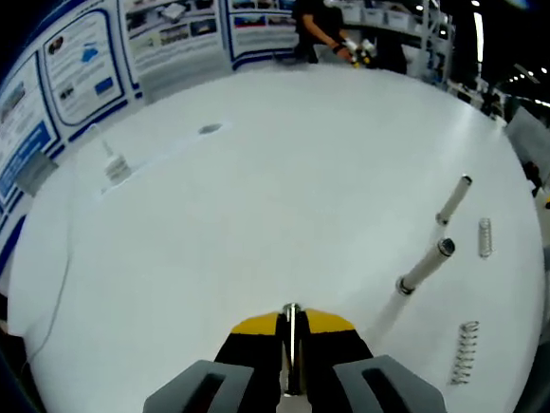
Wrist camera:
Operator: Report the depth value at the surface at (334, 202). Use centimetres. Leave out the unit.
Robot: 18.3
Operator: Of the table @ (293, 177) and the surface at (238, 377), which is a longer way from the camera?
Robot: table @ (293, 177)
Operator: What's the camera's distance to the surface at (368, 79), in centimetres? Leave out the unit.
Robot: 67.6
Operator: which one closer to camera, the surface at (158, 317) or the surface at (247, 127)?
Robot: surface at (158, 317)
